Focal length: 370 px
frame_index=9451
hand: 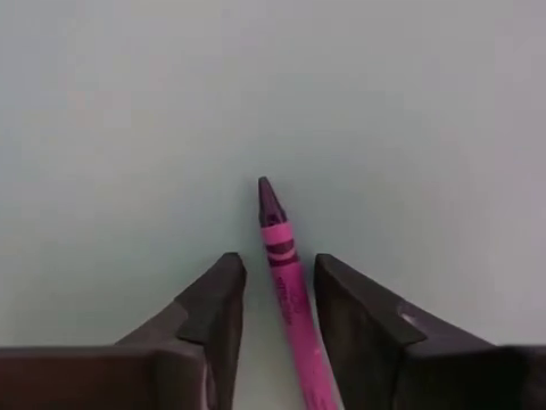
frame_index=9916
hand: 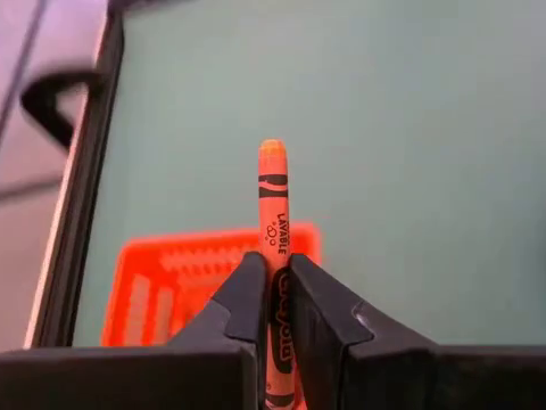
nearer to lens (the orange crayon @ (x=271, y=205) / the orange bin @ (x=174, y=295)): the orange crayon
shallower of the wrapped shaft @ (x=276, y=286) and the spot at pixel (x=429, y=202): the wrapped shaft @ (x=276, y=286)
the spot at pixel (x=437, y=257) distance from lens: 23.6 cm
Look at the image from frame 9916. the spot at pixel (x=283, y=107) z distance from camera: 33.5 cm
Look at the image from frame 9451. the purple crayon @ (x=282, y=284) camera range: 8.8 cm
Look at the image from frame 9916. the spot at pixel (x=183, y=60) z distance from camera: 41.0 cm
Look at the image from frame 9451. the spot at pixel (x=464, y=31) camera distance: 9.6 cm
